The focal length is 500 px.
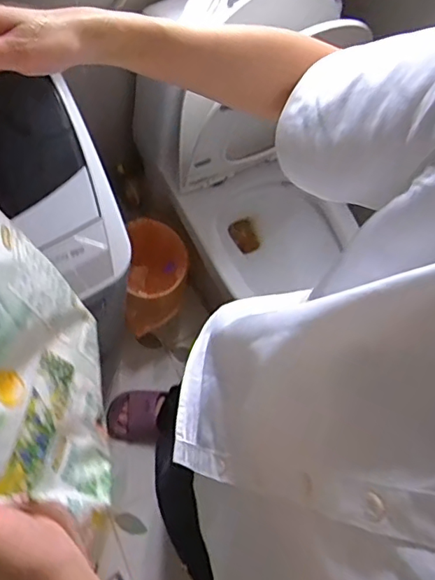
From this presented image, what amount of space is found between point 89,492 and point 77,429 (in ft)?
0.129

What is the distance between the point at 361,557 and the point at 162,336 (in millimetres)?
1152

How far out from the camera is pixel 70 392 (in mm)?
345

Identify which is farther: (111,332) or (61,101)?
(111,332)

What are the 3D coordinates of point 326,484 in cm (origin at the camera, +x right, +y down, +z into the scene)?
(5.6, 10.5, 32.7)

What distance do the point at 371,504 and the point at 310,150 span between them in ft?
0.680

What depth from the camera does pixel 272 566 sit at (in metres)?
0.406

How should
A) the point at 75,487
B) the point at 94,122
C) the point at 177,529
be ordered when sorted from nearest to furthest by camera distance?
the point at 75,487 < the point at 177,529 < the point at 94,122

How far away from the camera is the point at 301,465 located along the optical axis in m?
0.358

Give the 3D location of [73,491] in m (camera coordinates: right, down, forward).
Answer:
(-0.095, 0.127, 0.340)

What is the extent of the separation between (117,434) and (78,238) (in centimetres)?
82.3

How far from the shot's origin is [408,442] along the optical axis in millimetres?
267

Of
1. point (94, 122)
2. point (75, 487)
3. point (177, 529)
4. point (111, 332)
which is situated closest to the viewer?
point (75, 487)

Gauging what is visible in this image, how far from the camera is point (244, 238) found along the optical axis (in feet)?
4.516

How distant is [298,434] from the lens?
356mm

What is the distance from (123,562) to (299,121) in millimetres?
1216

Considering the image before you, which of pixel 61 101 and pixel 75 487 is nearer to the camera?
pixel 75 487

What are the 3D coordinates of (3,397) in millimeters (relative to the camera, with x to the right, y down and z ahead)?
(-128, 63, 295)

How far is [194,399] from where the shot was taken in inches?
23.34

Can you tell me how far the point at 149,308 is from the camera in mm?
1271

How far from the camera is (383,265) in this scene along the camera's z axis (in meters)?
0.294

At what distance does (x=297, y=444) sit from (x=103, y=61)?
287 millimetres
